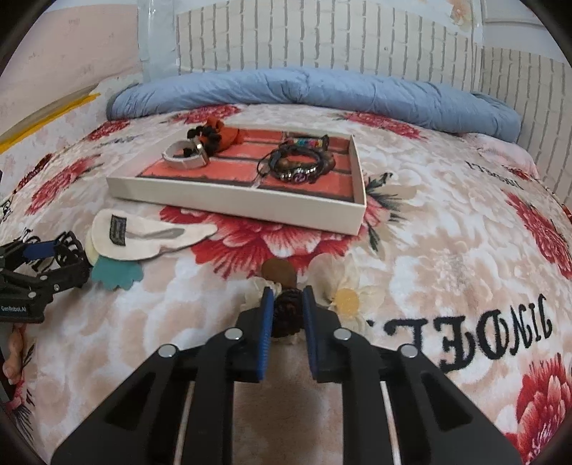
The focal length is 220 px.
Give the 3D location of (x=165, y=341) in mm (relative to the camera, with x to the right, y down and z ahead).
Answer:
(-81, 71, 119)

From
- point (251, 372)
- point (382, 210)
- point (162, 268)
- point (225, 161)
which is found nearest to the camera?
point (251, 372)

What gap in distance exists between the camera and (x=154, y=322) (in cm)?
12.8

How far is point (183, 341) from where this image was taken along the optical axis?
0.121 metres

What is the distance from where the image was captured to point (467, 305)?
13.6 centimetres

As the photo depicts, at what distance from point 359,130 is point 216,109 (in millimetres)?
474

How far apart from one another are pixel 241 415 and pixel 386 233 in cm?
20.4

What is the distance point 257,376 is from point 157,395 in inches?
1.33

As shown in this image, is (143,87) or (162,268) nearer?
(162,268)

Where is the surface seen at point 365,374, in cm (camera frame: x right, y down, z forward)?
(2.4, 4.3, 5.4)

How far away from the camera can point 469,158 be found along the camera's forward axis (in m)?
0.437

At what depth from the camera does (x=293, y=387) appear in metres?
0.104

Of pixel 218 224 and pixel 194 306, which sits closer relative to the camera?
pixel 194 306

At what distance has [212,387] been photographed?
0.161 ft

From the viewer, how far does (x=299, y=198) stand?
18.4 cm

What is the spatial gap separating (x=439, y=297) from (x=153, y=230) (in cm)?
26.2

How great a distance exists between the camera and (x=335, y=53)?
829 mm
